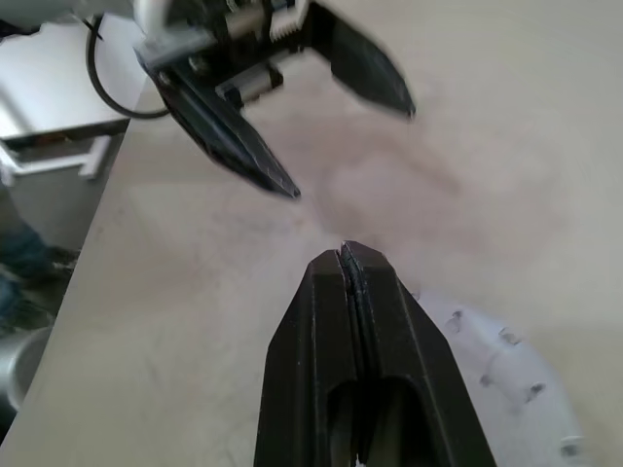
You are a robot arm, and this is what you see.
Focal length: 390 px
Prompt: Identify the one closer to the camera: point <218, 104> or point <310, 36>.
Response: Point <218, 104>

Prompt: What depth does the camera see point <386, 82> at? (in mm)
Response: 174 mm

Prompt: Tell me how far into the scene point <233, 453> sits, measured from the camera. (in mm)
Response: 135 mm

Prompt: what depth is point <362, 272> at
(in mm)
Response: 76 mm

